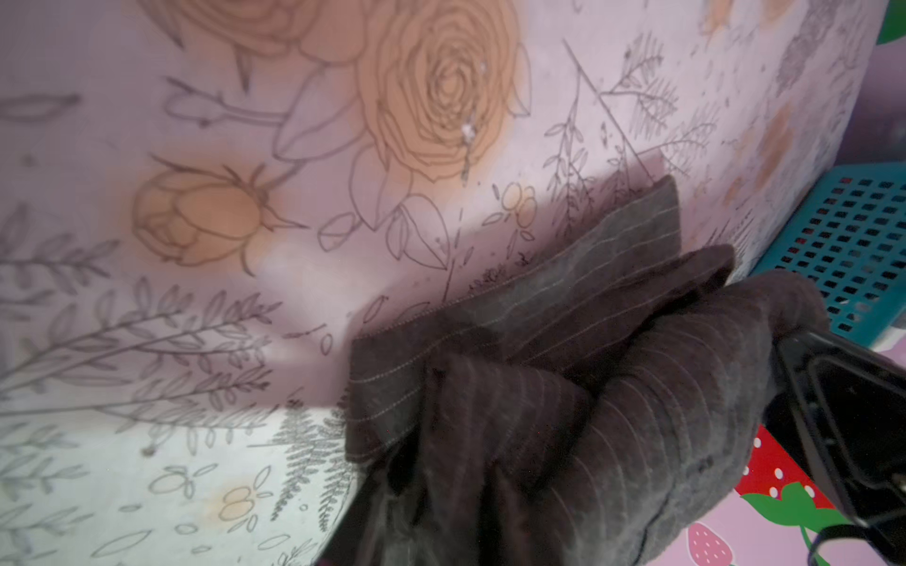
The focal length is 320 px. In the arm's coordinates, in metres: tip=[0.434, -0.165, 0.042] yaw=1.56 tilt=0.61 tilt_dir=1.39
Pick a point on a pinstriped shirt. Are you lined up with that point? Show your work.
Pinstriped shirt: pixel (588, 416)
Spot straight below the gripper: (439, 476)
Offset right in the image ≈ 0.053 m
Offset up in the image ≈ 0.002 m
Image right, in the arm's axes = (cos(yaw), sin(yaw)) = (cos(1.56), sin(1.56)) = (0.011, 1.000)
Image up, in the arm's axes = (-sin(yaw), cos(yaw)) = (-1.000, 0.011)
Move = offset right × image right + offset up × image up = 0.053 × (0.011, 1.000) + 0.002 × (-1.000, 0.011) = (-0.001, 0.053) m
Goal = tip + move = (0.434, -0.165) + (-0.001, 0.053) = (0.433, -0.112) m
Distance to move = √((-0.001)² + 0.053²) = 0.053 m
Lined up (within 0.02 m)? 0.053 ≥ 0.02, so no
